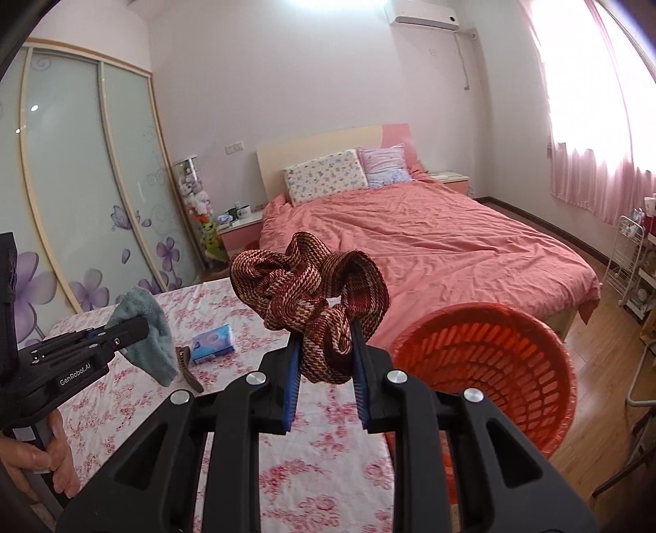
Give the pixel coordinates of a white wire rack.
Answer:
[627, 254]

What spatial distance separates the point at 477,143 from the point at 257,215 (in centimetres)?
259.8

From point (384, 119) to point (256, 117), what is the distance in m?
1.221

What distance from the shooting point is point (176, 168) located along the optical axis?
1.967 metres

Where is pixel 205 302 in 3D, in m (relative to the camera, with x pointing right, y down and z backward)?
(-0.262, 0.077, -0.498)

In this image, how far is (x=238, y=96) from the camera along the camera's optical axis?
1.839 metres

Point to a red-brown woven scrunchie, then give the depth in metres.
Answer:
[312, 295], 0.118 metres

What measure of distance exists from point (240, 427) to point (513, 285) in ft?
2.965

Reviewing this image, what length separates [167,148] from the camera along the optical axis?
1919mm

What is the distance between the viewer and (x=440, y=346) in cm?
37.5

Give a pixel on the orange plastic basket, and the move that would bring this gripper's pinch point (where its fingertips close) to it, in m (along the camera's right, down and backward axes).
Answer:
[492,369], offset (0.299, 0.149, -0.230)

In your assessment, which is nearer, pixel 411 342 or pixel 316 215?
pixel 411 342

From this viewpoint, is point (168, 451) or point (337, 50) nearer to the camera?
point (168, 451)

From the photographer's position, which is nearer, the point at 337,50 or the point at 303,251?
the point at 303,251

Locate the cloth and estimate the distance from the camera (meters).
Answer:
(152, 332), 0.166 meters

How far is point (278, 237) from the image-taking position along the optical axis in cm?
146.0

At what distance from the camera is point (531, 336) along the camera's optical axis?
280 millimetres

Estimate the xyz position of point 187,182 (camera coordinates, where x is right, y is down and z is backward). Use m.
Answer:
(-1.249, -0.760, -1.941)

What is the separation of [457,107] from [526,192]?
119.8 centimetres

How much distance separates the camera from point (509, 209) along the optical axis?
232.9 cm

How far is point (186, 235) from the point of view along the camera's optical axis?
2.218 m
